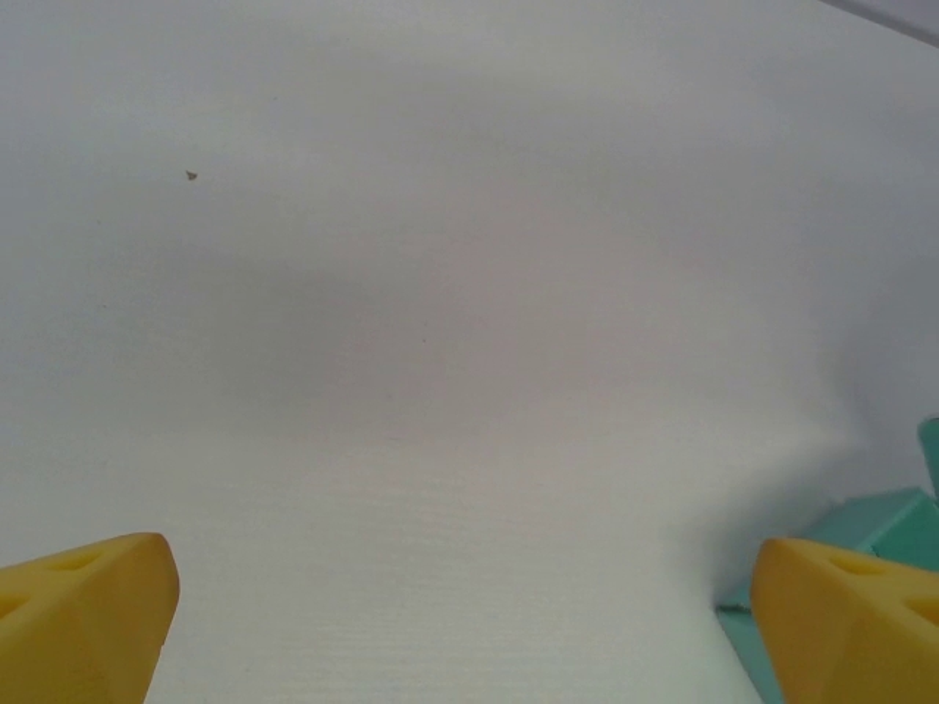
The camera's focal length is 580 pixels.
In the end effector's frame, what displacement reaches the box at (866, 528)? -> right: 17.3 cm, down: 10.8 cm and forward: 12.5 cm
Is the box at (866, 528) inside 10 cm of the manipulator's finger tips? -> no
